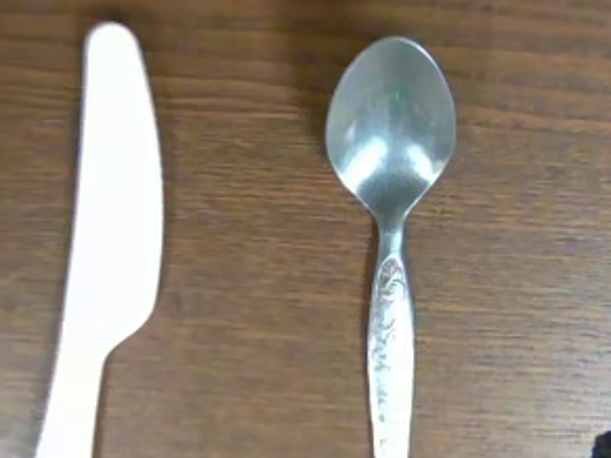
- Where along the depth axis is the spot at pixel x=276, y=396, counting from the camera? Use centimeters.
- 17.8 cm, roughly.
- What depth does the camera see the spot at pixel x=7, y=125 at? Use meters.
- Depth: 0.160 m.
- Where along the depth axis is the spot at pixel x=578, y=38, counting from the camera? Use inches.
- I'd estimate 6.0 in.
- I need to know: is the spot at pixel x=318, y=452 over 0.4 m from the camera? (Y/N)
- N
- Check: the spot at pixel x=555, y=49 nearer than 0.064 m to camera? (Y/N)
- N
